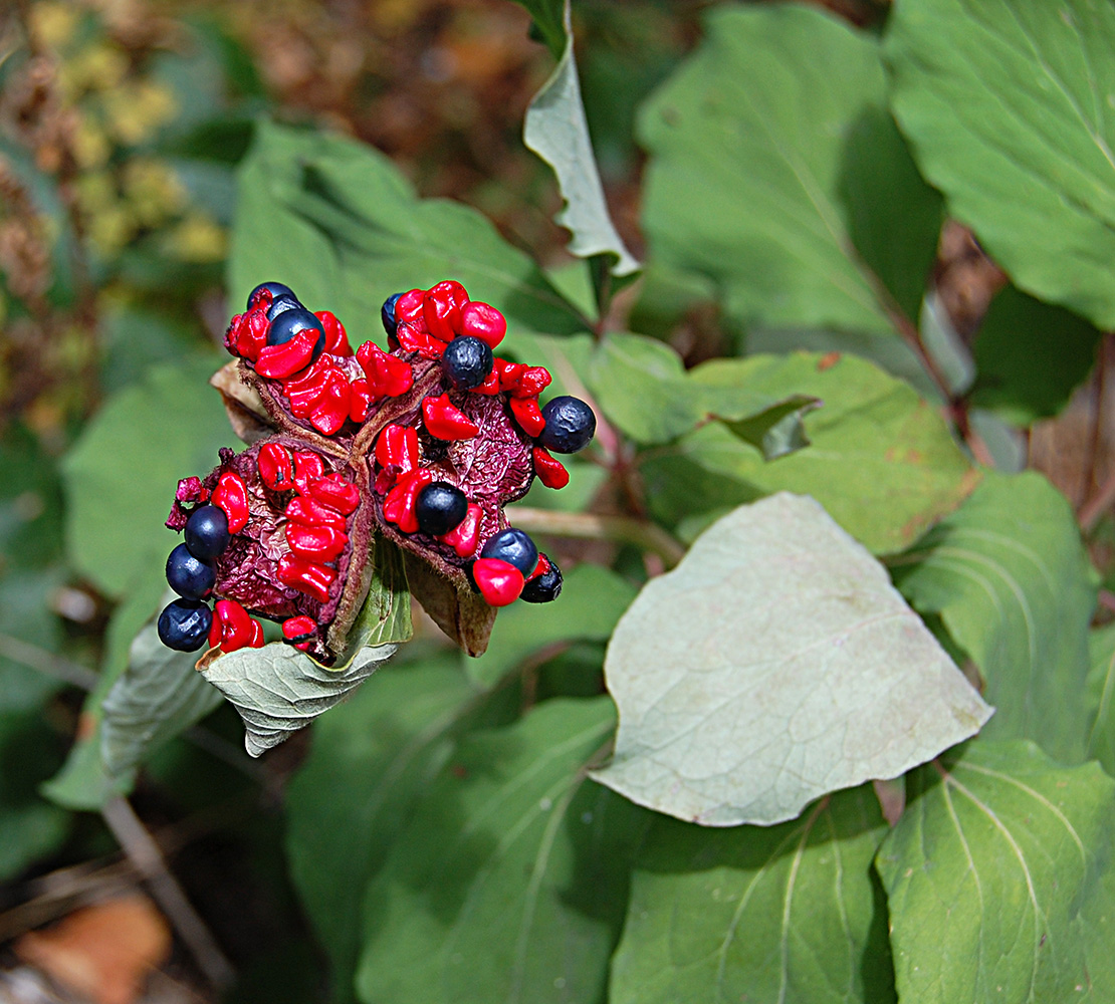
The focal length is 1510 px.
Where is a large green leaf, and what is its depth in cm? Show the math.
Position in the image: (775, 673)
Edge pixels: (621, 707), (935, 640)
Apparent size = √((935 - 621)² + (707 - 640)²) = 321 px
Physical size ≈ 4.7 cm
Distance from the camera = focal length · physical size / apparent size = 1510 · 4.7 / 321 = 22.1 cm
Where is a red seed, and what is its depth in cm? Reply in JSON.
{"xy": [406, 500], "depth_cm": 18.7}
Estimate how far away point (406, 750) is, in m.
0.311
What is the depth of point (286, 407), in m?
0.196
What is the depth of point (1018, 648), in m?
0.237
